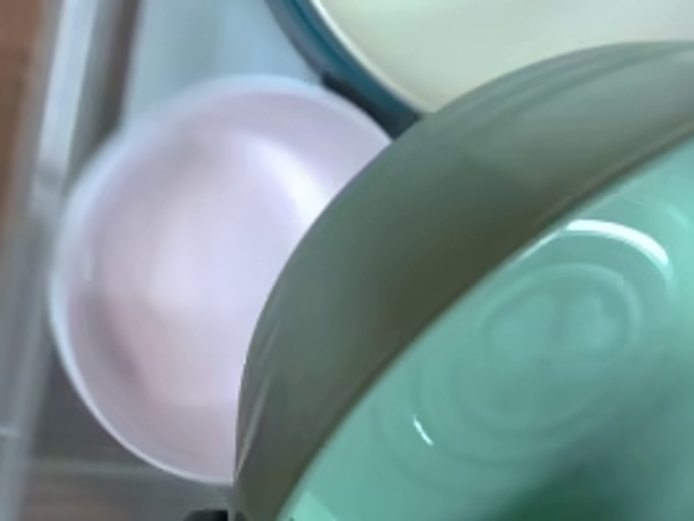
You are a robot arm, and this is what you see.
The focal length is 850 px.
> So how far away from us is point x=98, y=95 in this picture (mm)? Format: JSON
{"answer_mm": 276}
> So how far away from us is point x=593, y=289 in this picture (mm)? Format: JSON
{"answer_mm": 135}
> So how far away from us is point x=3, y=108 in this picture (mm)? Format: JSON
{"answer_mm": 263}
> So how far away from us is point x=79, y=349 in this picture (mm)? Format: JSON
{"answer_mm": 234}
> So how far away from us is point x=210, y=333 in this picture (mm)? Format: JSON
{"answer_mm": 286}
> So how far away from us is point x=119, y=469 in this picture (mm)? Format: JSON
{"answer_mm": 299}
